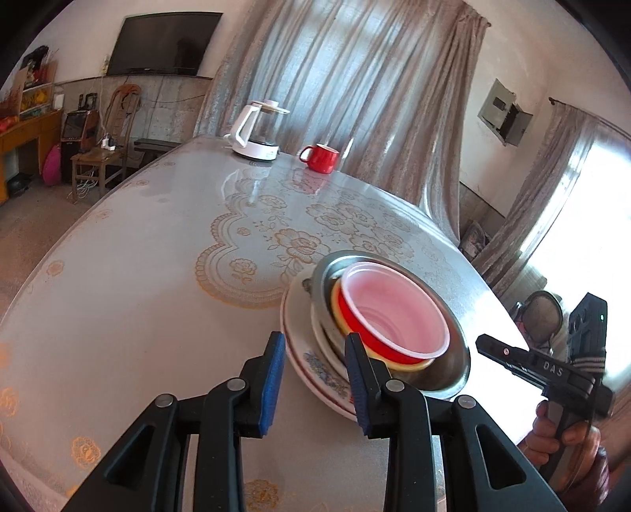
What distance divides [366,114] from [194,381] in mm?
1996

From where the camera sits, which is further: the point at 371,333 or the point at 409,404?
the point at 371,333

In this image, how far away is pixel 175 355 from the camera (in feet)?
0.55

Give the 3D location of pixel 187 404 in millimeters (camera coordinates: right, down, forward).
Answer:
(-45, 46, 69)

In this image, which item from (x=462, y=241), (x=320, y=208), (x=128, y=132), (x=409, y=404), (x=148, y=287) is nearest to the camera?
(x=409, y=404)

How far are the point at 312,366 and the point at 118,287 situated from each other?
201mm

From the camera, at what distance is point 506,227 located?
6.270ft

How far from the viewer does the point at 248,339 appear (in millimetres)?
209

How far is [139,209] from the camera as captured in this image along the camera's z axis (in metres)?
0.28

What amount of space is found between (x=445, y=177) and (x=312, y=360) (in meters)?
2.17

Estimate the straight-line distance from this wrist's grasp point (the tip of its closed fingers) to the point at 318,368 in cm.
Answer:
5.2

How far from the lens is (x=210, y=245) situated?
0.935ft

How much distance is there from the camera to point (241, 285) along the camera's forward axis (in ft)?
0.84

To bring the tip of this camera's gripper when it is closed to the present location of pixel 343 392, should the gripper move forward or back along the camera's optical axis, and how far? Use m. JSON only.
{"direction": "forward", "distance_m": 0.030}

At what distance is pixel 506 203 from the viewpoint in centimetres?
223.1

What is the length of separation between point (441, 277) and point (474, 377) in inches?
10.59

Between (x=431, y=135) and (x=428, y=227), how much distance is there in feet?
4.28

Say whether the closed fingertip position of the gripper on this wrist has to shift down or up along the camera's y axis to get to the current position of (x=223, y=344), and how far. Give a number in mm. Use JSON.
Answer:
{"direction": "down", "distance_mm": 26}

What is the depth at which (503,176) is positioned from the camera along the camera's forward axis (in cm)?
203.7

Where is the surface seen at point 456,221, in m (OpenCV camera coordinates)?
(1.321, -0.491, 1.928)

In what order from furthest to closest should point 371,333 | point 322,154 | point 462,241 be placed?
1. point 462,241
2. point 322,154
3. point 371,333

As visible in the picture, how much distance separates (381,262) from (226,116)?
1857 millimetres

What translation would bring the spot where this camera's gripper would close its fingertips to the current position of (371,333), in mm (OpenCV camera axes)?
(42, 8, 37)

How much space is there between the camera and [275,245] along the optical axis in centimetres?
33.8

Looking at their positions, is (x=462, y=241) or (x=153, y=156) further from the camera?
(x=462, y=241)

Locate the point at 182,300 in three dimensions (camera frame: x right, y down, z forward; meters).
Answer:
(-0.127, 0.025, 0.209)

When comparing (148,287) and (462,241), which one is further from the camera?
(462,241)
